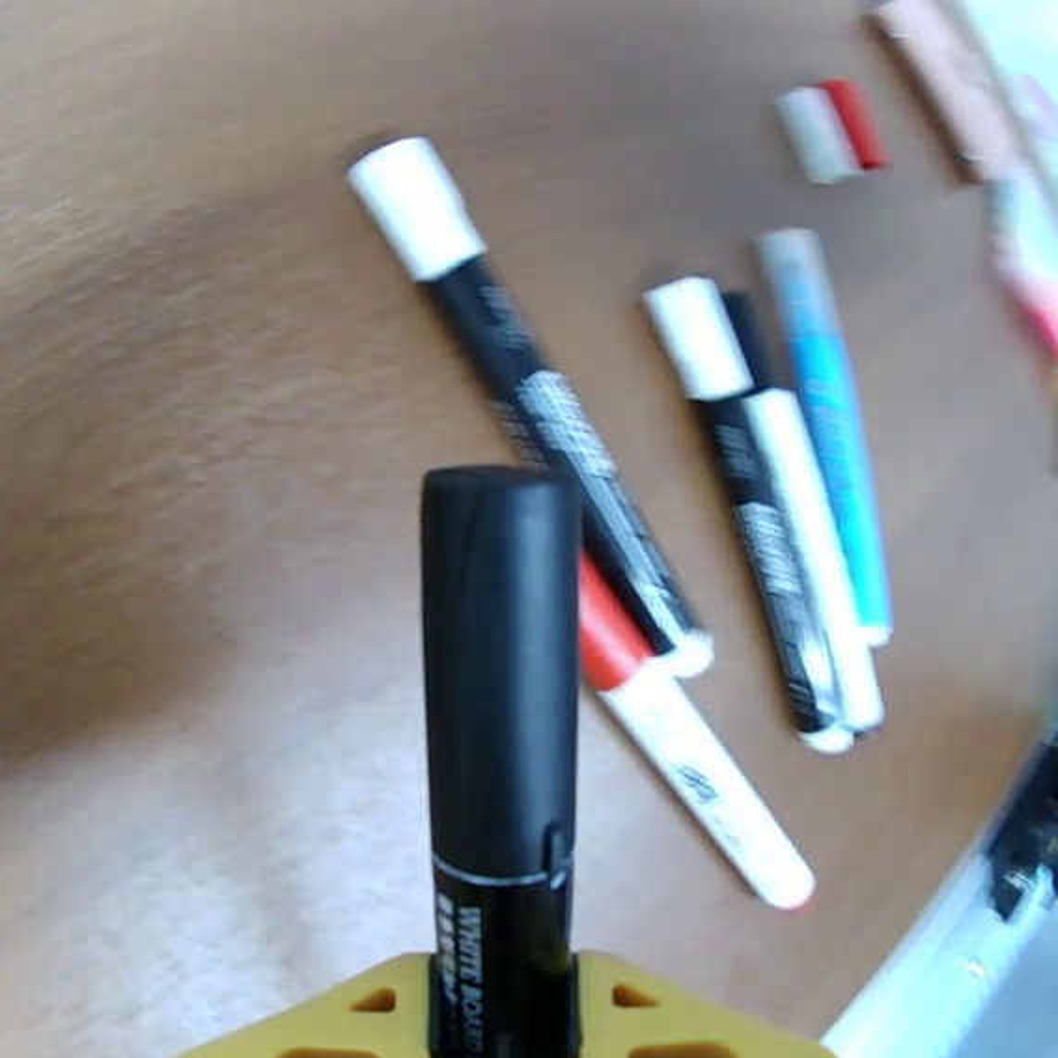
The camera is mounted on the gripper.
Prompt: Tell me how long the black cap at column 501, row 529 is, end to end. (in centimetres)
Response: 3.8 cm

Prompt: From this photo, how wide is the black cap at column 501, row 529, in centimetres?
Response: 1.3 cm

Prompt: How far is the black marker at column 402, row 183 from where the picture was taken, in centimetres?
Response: 15.2 cm

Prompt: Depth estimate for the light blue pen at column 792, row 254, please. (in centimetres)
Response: 21.7 cm

